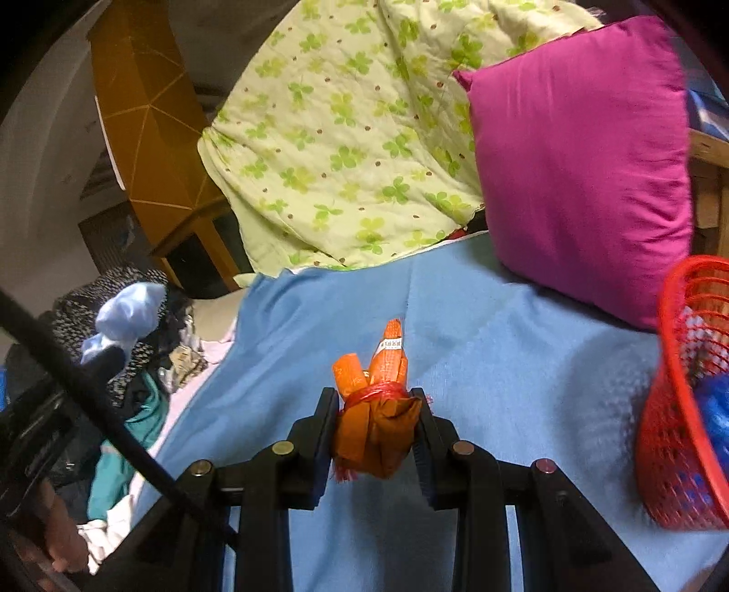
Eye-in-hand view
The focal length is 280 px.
What's the z-distance of point (608, 343) from the camera?
Answer:
About 0.24 m.
Is point (473, 321) further away from the camera than point (366, 321)?
Answer:
No.
Taking point (309, 276) as the closer one, how much farther is point (237, 272)?
Answer:
About 0.31 m.
Compare point (526, 264) with point (570, 380): which one is closer to the camera?
Answer:
Point (570, 380).
